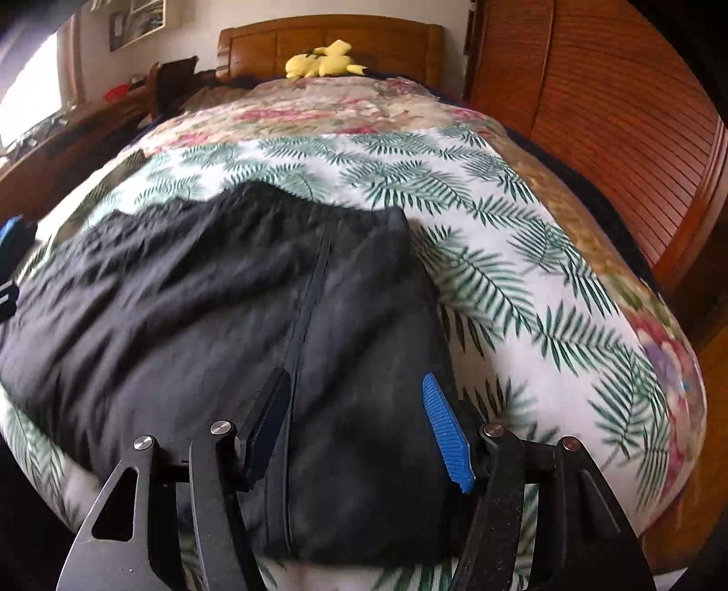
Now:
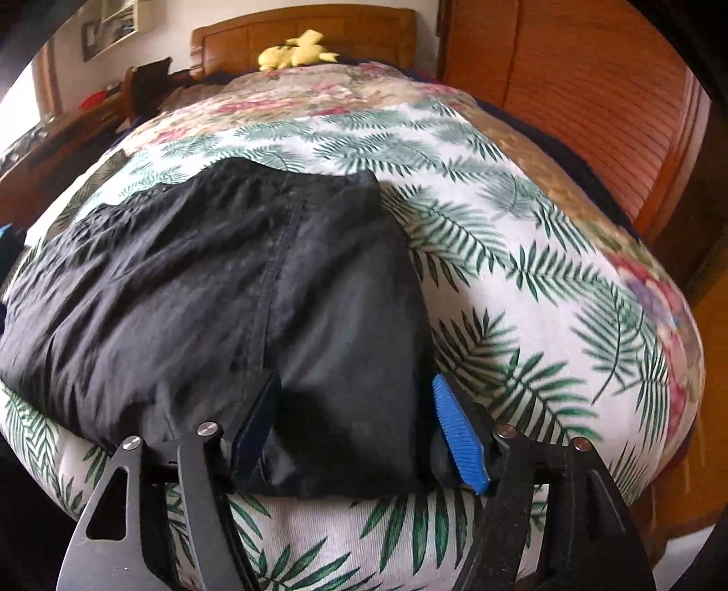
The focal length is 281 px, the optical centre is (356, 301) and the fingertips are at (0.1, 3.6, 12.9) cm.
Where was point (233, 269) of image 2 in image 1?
[256, 322]
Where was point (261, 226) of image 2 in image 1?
[285, 271]
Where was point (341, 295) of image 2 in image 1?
[370, 362]
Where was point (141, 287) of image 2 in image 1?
[155, 326]
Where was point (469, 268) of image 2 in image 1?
[496, 330]
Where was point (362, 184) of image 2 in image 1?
[391, 224]
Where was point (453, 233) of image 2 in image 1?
[481, 287]
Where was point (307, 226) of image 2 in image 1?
[336, 275]
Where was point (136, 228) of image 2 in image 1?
[150, 253]
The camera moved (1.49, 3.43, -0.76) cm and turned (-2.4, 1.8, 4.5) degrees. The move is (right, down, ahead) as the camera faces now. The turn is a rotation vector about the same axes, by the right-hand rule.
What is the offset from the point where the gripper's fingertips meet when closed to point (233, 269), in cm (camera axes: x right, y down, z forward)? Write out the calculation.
Same point in image 1: (256, 322)
Lens distortion: too large to triangulate
Depth: about 17.7 cm
Right of the camera: about -8.4 cm
Down from the camera: about -2.2 cm
Offset = (right, down, depth) - fingertips = (-8.4, -2.2, 17.7) - (0.1, 3.6, 12.9) = (-8.5, -5.8, 4.8) cm
Between the fingers? no
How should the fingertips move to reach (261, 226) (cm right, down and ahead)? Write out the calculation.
Same point in image 1: (285, 271)
Lens distortion: too large to triangulate
Depth: about 21.2 cm
Right of the camera: about -7.7 cm
Down from the camera: about -6.1 cm
Offset = (right, down, depth) - fingertips = (-7.7, -6.1, 21.2) - (0.1, 3.6, 12.9) = (-7.8, -9.7, 8.3) cm
Between the fingers? no
